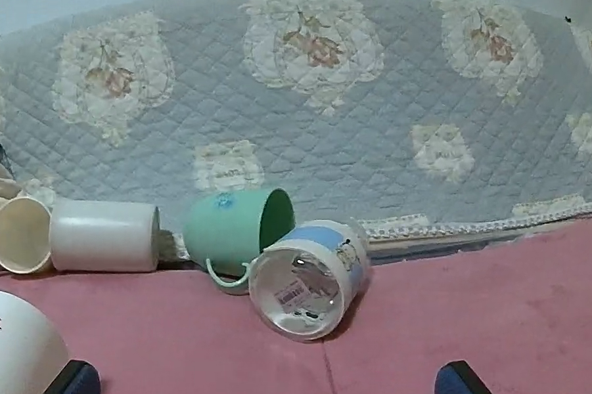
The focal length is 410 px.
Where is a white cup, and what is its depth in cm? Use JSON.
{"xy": [91, 234], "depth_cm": 37.9}
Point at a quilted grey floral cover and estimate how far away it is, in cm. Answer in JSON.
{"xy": [416, 113], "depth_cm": 50.6}
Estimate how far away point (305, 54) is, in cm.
50.4
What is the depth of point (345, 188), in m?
0.497
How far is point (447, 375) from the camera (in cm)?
10.1
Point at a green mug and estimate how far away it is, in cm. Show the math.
Pixel: (230, 228)
Endpoints: (204, 269), (263, 189)
Size in pixels = √((263 - 204)² + (269 - 189)²) = 99 px
Real size ≈ 9.4 cm
Distance = focal length × real size / size in pixels = 410 × 9.4 / 99 = 38.9 cm
